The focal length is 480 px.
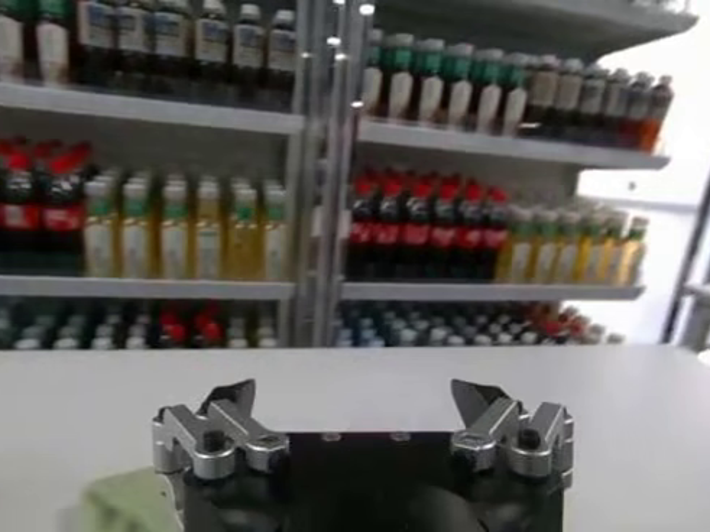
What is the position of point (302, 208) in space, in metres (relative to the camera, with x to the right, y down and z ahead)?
(-0.112, -0.121, 1.007)

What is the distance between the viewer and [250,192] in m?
1.02

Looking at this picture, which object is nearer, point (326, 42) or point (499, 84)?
point (326, 42)

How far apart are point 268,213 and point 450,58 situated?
55.0cm

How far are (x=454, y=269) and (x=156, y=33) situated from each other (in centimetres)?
84.4

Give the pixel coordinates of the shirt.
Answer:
[127,499]

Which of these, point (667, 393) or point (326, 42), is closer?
point (667, 393)

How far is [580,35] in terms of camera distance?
4.437 ft

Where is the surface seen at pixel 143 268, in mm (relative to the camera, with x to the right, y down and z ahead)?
(-448, 5, 981)

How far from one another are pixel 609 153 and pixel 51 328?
1.43 meters

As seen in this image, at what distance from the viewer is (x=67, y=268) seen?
3.099ft

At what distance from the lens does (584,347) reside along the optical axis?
0.73 metres

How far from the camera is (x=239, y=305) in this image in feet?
4.13

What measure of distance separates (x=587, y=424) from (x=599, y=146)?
0.96 m

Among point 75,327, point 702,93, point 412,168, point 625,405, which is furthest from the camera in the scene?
point 702,93

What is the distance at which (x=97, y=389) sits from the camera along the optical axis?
1.509 ft

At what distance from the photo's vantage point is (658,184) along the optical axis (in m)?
2.14

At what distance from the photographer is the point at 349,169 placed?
0.93 m
